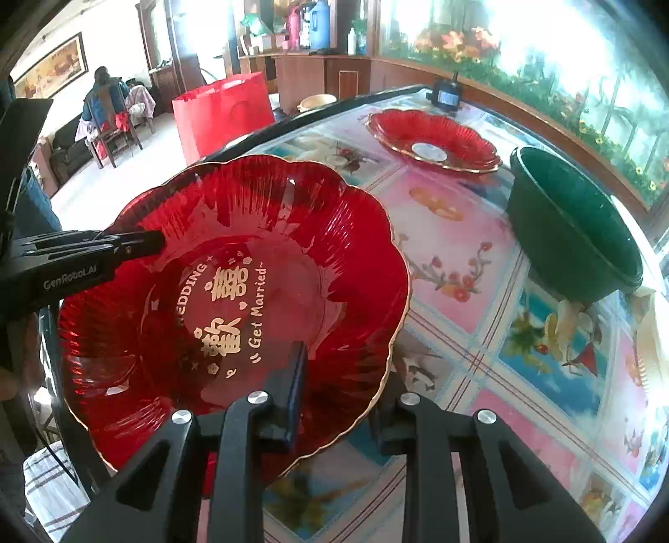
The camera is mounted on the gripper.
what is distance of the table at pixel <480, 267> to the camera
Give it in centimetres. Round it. Somewhere near 17 cm.
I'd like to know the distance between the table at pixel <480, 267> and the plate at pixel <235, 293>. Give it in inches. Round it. They're about 7 in apart.
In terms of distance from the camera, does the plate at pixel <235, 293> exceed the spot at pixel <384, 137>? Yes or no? No
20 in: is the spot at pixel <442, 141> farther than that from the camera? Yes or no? No
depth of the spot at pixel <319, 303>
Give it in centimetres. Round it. Approximately 15 cm.
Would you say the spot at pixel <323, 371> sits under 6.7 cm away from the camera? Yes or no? No
